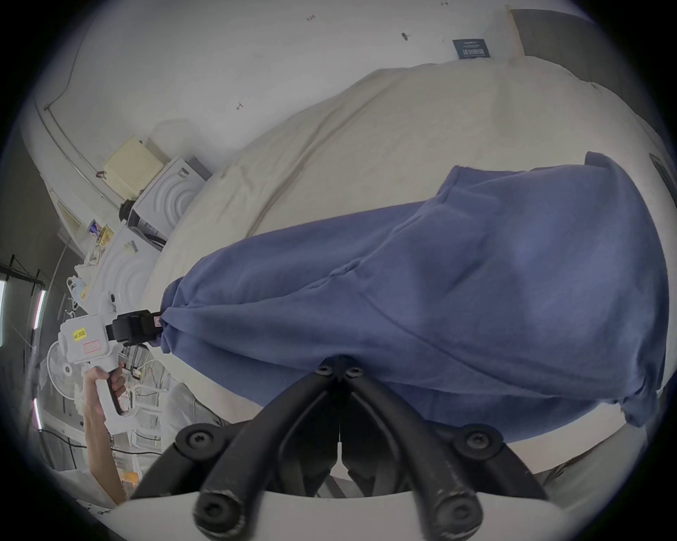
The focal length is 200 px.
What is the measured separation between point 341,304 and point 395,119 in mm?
306

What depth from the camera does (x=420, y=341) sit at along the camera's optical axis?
101 mm

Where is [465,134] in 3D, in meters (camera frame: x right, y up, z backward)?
(0.149, 0.160, -0.167)

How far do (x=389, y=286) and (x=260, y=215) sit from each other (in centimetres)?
24.9

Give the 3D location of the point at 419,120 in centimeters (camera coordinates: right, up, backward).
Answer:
(11.7, 21.8, -22.2)

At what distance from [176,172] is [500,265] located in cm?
167.7

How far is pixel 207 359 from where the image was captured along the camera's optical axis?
0.177m

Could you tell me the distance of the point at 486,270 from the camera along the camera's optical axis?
0.091m

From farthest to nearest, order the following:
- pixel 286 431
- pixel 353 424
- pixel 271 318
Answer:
pixel 271 318 → pixel 353 424 → pixel 286 431

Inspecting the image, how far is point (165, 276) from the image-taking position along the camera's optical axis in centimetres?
48.8

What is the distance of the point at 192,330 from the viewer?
182 millimetres

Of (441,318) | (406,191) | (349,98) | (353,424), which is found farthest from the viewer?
(349,98)

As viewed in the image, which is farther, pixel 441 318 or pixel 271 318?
pixel 271 318

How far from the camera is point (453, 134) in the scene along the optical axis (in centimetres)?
17.7

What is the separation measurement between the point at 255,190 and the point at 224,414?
381 mm

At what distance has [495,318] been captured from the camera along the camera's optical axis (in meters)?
0.081

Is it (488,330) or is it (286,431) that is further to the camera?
(488,330)

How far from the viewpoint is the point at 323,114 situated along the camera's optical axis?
1.527 feet

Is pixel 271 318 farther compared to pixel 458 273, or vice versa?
pixel 271 318

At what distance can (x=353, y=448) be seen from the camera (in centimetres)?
7.1

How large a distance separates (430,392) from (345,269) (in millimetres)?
96

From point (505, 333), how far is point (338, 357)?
93 millimetres

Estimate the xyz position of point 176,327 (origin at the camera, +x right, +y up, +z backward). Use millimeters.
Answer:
(-216, -75, -203)
